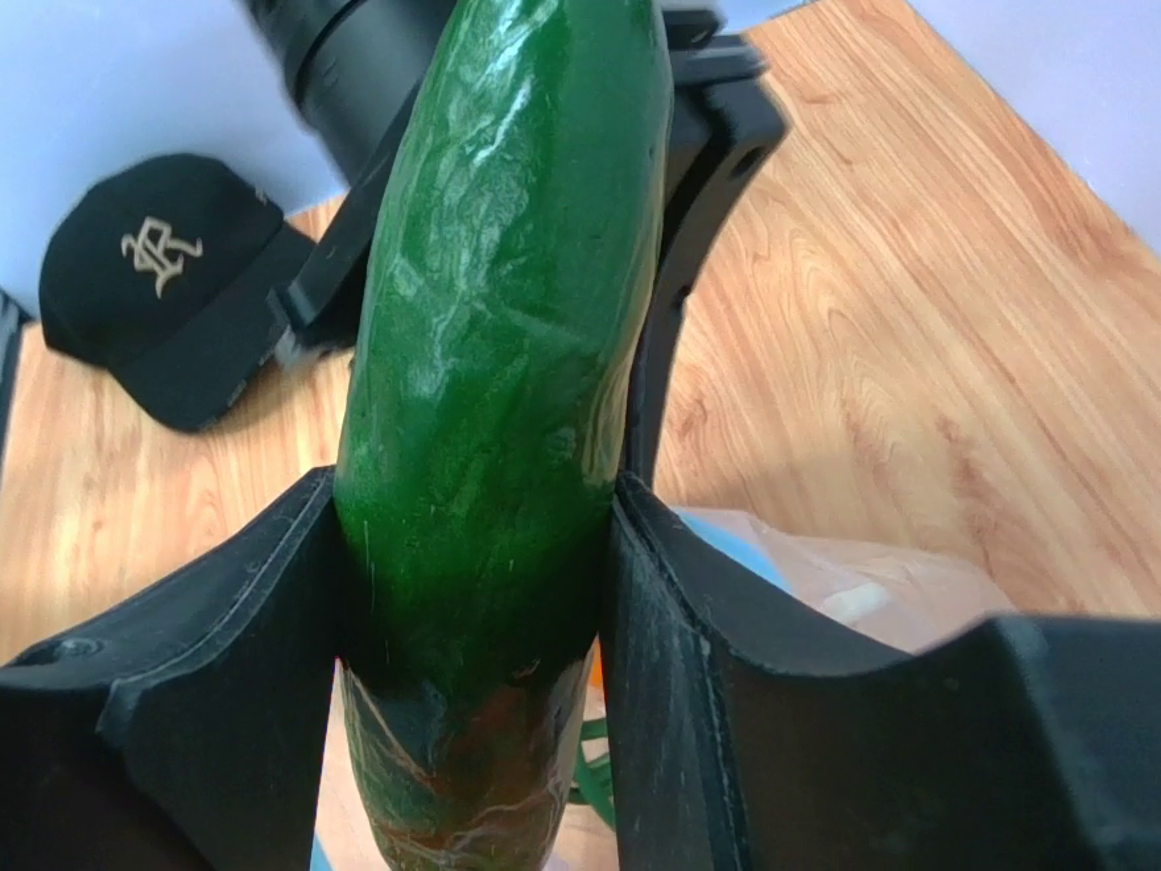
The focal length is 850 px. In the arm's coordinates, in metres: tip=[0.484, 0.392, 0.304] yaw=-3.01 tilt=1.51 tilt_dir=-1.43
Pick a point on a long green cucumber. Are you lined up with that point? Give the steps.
Long green cucumber: pixel (512, 252)
Where the gripper would land, going straight down: (460, 490)
Offset right in the picture ≈ 0.023 m
Offset up in the picture ≈ -0.002 m
Picture right, in the arm's axes = (cos(yaw), sin(yaw)) = (cos(-3.01), sin(-3.01)) = (-0.991, -0.131)
Picture up, in the arm's axes = (-sin(yaw), cos(yaw)) = (0.131, -0.991)
Move = offset right × picture right + offset up × picture up = 0.023 × (-0.991, -0.131) + (-0.002) × (0.131, -0.991) = (-0.023, -0.001) m
Target = tip + move = (0.484, 0.392) + (-0.023, -0.001) = (0.461, 0.391) m
Distance to move = √((-0.023)² + (-0.001)²) = 0.023 m
Lined up (within 0.02 m)? 0.023 ≥ 0.02, so no
